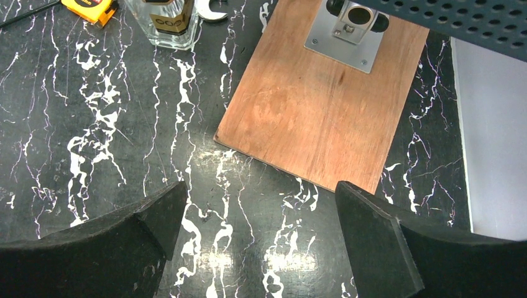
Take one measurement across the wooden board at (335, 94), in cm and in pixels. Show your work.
Actual size ~ 21.8 cm
Edges: (248, 64), (399, 116)
Size in pixels = sqrt((399 - 248)**2 + (116 - 64)**2) = 160 px
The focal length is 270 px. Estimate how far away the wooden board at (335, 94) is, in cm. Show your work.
Distance = focal length * actual size / size in pixels = 270 * 21.8 / 160 = 36.8 cm
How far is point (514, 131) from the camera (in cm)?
36.2
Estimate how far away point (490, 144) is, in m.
0.38
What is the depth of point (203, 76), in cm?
36.9
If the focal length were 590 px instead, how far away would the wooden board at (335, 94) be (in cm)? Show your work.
Distance = focal length * actual size / size in pixels = 590 * 21.8 / 160 = 80.4 cm
